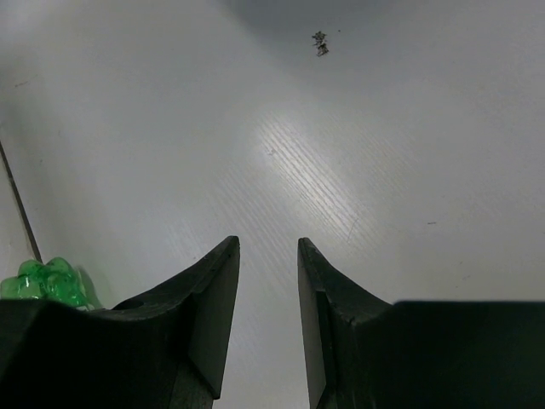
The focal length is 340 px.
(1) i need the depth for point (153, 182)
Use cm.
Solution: 35.3 cm
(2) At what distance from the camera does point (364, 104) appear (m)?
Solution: 0.305 m
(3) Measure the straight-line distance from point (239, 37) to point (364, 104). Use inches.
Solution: 6.5 in
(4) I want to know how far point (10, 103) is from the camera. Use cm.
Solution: 46.3 cm
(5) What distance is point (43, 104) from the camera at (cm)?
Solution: 44.1 cm
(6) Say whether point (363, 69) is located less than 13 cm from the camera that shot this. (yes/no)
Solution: no
